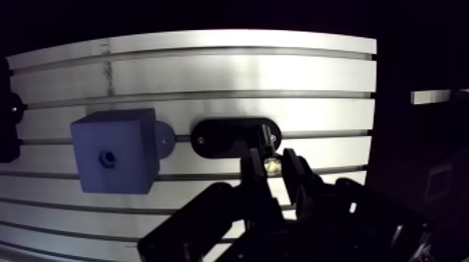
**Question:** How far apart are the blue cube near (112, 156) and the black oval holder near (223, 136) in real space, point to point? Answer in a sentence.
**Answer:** distance from the blue cube near (112, 156) to the black oval holder near (223, 136) is roughly 12.2 centimeters

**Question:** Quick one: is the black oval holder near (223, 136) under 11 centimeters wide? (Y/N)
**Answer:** Y

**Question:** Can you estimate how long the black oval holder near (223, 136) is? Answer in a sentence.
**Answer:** Measured along its longest side, the black oval holder near (223, 136) is about 10.4 centimeters.

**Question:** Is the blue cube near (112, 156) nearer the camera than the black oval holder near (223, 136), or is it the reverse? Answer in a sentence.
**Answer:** Between the blue cube near (112, 156) and the black oval holder near (223, 136), the one that comes first in depth is the blue cube.

